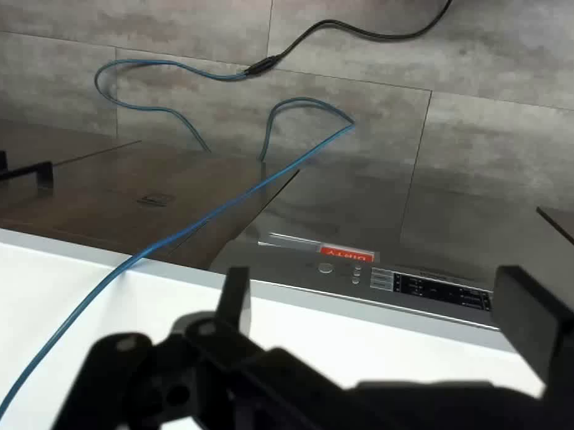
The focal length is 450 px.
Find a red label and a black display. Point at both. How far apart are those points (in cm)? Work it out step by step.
Red label: at (328, 250), depth ≈ 68.5 cm
Black display: at (413, 285), depth ≈ 58.2 cm
Gap in the image plane ≈ 10.9 cm
Depth gap = 68.5 − 58.2 = 10.3 cm
Total distance = √(gap in the image plane² + depth gap²) = √(10.9² + 10.3²) = 15.0 cm
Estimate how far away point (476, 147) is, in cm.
121.6
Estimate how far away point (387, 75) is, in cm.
120.8
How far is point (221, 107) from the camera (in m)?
1.339
